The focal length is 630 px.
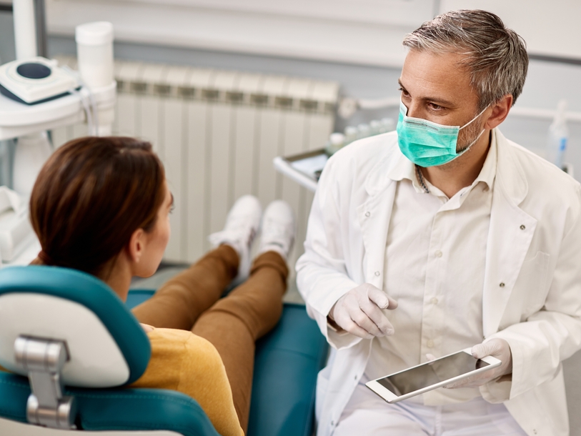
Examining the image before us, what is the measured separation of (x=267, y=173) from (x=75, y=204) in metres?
1.64

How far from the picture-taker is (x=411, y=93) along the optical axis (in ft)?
4.04

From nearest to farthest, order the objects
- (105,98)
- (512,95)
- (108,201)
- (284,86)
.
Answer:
(108,201)
(512,95)
(105,98)
(284,86)

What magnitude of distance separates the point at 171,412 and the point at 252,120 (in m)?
1.67

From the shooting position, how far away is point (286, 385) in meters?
1.53

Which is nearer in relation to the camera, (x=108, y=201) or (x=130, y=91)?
(x=108, y=201)

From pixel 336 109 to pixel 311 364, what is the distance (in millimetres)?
1134

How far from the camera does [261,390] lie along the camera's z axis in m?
1.51

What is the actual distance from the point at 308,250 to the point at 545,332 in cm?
55

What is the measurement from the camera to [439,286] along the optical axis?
4.29ft

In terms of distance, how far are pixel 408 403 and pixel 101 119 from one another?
113 cm

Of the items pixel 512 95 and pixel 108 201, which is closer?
pixel 108 201

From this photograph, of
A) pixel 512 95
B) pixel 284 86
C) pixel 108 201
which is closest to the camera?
pixel 108 201

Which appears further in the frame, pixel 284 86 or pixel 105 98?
pixel 284 86

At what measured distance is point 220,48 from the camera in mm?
2404

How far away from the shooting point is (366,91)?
2.43m

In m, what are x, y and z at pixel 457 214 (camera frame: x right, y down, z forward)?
(0.34, -0.01, 1.30)

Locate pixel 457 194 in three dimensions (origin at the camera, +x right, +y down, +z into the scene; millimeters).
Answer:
(340, -47, 1280)

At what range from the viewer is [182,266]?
274 centimetres

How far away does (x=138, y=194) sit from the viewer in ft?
2.84

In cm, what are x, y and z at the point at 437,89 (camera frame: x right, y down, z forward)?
(28, -24, 120)

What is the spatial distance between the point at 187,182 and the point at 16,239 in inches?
37.3

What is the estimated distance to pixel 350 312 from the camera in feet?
4.03
